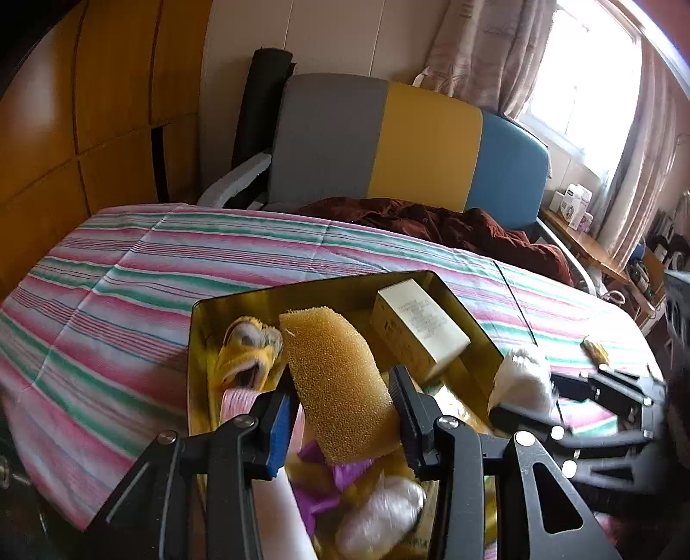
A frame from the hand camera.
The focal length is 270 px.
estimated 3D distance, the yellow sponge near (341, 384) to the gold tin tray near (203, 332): 20.2 centimetres.
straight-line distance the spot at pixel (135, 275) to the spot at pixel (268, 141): 82.2 centimetres.
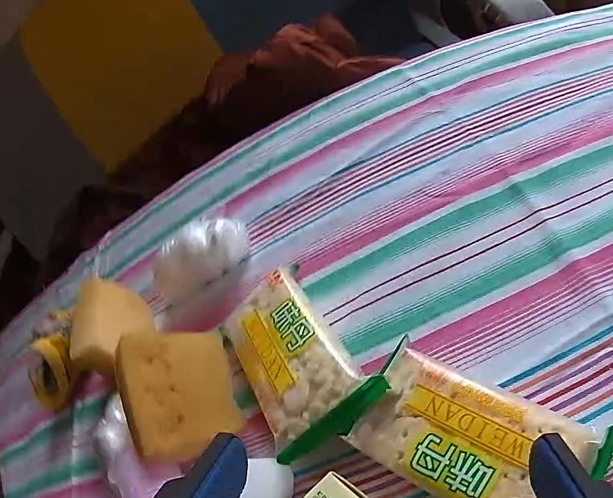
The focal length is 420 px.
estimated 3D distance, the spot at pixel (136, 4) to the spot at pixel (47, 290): 59.9 centimetres.
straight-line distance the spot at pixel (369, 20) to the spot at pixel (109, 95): 56.6 centimetres.
